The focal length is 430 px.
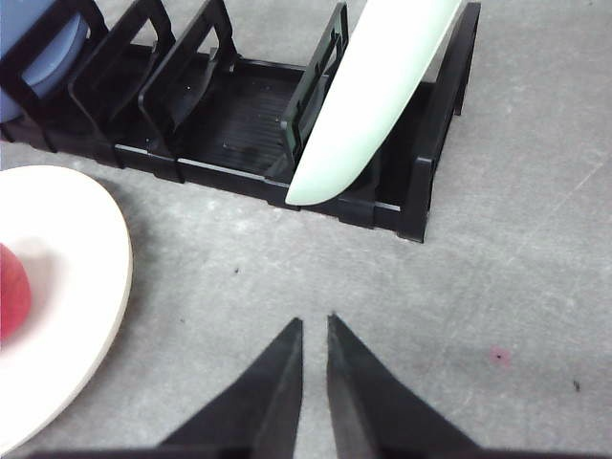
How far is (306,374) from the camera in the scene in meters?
0.236

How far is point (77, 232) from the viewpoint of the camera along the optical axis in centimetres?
30.7

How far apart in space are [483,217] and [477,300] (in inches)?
2.14

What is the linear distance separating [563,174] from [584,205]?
0.024m

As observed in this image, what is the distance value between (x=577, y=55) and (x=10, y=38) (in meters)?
0.402

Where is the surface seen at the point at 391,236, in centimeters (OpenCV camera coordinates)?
(4.8, 0.5, 26.9)

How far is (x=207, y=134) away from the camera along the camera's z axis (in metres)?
0.327

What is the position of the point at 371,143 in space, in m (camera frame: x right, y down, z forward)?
(0.022, -0.033, 0.168)

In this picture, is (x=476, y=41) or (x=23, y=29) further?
(x=476, y=41)

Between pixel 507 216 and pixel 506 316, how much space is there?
63 mm

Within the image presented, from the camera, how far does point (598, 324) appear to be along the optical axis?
0.226m

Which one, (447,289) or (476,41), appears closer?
(447,289)

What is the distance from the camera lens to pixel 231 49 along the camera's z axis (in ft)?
1.096

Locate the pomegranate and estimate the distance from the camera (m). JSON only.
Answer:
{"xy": [11, 290], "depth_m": 0.248}

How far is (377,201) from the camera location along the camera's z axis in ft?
0.844

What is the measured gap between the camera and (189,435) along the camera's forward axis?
70 mm

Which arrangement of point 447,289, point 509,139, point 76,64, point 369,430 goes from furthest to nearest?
point 76,64 → point 509,139 → point 447,289 → point 369,430

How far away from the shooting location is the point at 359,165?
0.595 feet
